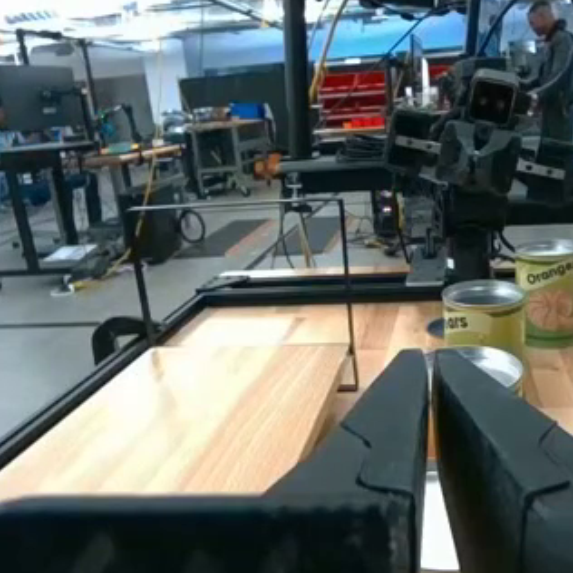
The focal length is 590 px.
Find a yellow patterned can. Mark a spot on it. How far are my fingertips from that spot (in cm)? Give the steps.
Where the fingertips would meet: pixel (429, 374), depth ~ 11.0 cm
Yellow patterned can: pixel (548, 260), depth ~ 57.6 cm
Forward = object depth - fingertip depth = 57.6 - 11.0 = 46.6 cm
Right of the fingertips ~ 16.0 cm
Down from the fingertips ~ -3.1 cm
Straight-line distance = sqrt(forward**2 + right**2 + down**2) = sqrt(46.6**2 + 16.0**2 + (-3.1)**2) = 49.4 cm
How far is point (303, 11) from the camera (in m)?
1.147
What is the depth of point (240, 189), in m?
5.365
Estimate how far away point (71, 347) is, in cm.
295.8
